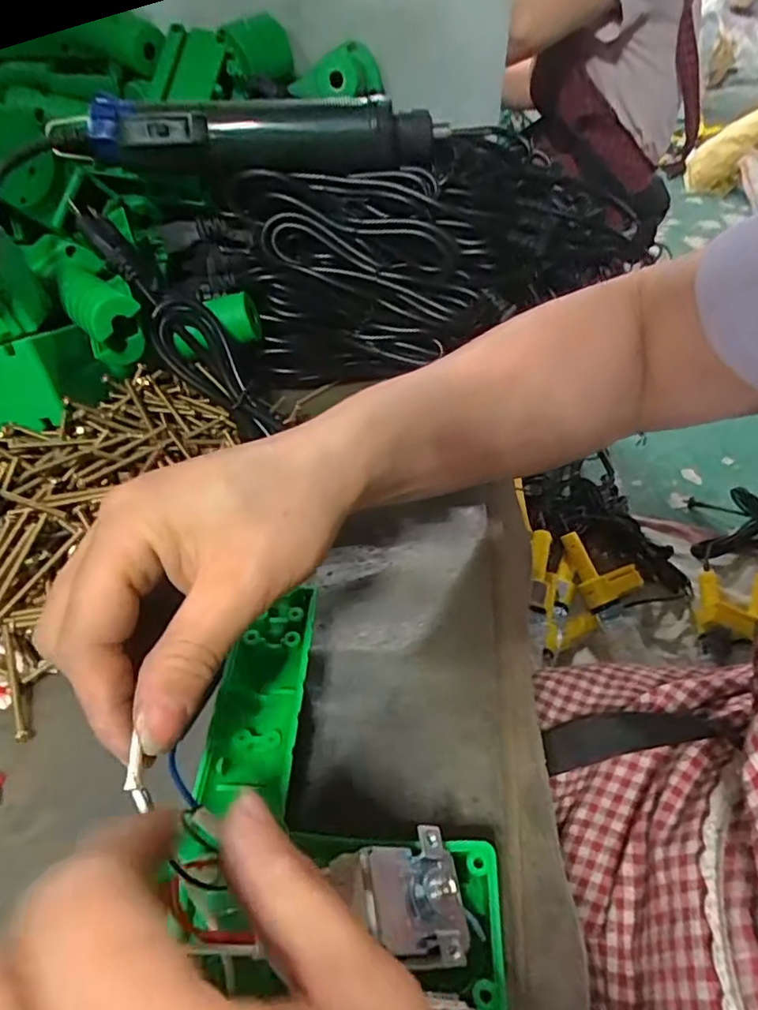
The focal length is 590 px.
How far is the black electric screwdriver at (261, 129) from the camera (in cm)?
38.5
